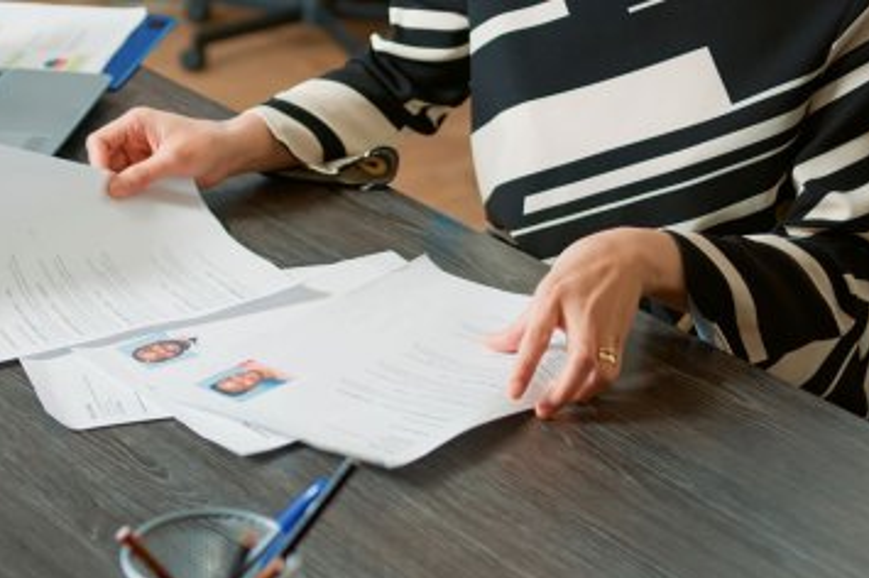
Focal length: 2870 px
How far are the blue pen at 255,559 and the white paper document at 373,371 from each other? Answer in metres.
0.32 m
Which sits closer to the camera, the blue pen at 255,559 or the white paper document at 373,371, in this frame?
the blue pen
